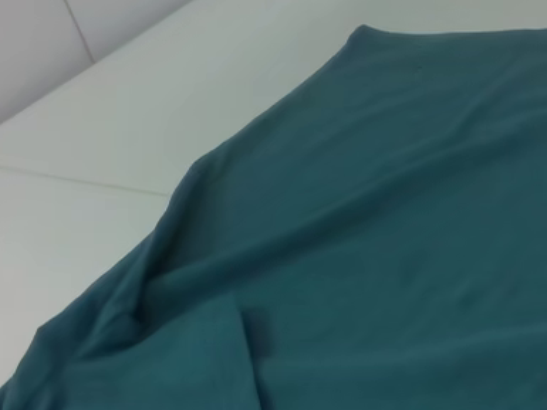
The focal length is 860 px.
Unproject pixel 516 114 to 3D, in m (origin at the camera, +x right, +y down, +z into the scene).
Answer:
(0.162, -0.061, 0.574)

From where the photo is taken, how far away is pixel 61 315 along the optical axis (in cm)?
49.3

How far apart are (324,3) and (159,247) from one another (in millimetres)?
441

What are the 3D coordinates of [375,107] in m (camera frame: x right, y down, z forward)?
(0.077, -0.074, 0.653)

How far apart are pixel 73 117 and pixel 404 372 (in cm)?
55.0

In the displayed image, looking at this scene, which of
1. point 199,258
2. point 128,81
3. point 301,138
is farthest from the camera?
point 128,81

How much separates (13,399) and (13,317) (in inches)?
4.90

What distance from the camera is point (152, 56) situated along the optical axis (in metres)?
0.940

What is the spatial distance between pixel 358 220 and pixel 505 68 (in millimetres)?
198

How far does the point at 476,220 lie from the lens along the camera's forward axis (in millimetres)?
486

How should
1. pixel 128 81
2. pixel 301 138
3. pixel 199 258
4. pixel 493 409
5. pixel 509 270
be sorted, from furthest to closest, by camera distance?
pixel 128 81, pixel 301 138, pixel 199 258, pixel 509 270, pixel 493 409

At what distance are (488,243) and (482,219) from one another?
0.081 feet

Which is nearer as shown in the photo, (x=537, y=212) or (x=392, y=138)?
(x=537, y=212)

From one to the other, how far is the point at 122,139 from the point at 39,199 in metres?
0.096

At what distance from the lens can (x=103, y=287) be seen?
1.709ft

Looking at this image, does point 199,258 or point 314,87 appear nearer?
point 199,258

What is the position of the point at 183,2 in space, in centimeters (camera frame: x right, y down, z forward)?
(-10.9, -24.8, 107.5)

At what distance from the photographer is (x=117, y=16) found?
1012mm

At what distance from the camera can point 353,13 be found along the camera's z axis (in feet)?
2.799

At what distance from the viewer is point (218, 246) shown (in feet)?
1.807

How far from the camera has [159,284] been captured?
518 millimetres

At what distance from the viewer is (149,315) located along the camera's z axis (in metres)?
0.503

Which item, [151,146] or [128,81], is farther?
[128,81]
